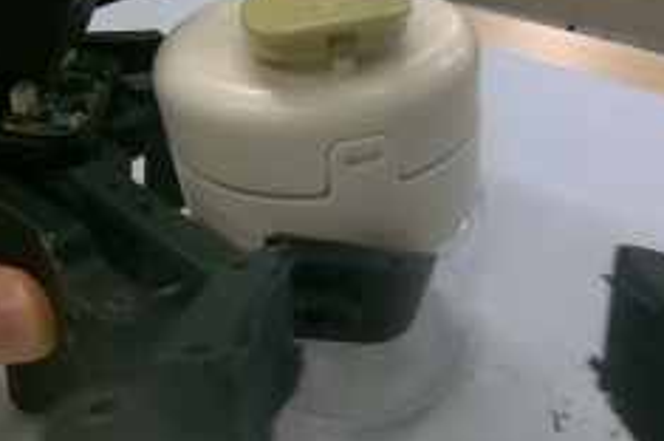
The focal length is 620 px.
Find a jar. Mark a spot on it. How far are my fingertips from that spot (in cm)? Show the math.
Where the fingertips would meet: pixel (443, 286), depth: about 11.2 cm
Jar: pixel (320, 94), depth: about 12.1 cm
Forward = object depth - fingertip depth = 12.1 - 11.2 = 0.9 cm
Right of the fingertips: about -2.3 cm
Down from the fingertips: about -3.7 cm
Distance = sqrt(forward^2 + right^2 + down^2) = sqrt(0.9^2 + (-2.3)^2 + (-3.7)^2) = 4.4 cm
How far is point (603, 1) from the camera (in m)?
1.419
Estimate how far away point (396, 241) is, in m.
0.141
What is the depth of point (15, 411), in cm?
20.5
